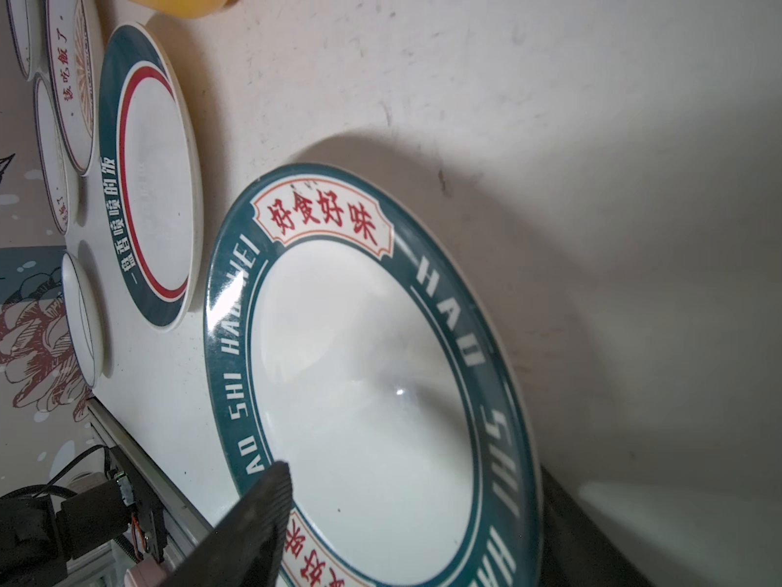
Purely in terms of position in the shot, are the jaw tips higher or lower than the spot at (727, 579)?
higher
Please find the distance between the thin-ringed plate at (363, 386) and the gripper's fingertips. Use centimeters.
3.4
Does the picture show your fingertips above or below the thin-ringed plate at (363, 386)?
below
